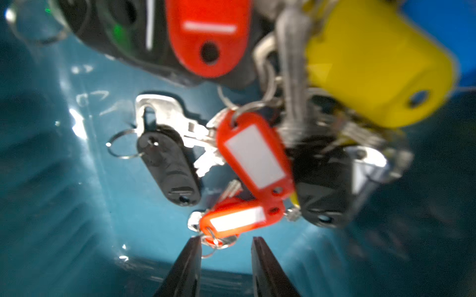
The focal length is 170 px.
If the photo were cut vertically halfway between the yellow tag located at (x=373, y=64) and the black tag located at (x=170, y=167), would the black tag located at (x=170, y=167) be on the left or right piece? left
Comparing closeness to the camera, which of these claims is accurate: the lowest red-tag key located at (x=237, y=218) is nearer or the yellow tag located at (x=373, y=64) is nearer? the yellow tag is nearer
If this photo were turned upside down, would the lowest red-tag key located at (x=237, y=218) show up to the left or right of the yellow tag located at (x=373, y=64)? right
